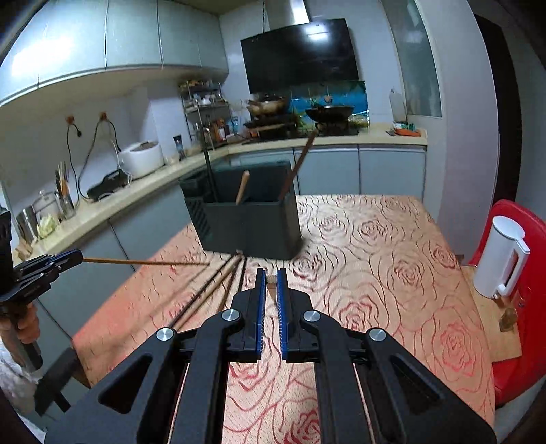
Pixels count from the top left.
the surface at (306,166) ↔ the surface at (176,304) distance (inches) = 40.8
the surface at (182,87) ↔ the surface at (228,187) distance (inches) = 55.9
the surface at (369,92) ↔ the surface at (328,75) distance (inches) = 13.4
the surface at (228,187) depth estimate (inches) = 15.5
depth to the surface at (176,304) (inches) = 12.4
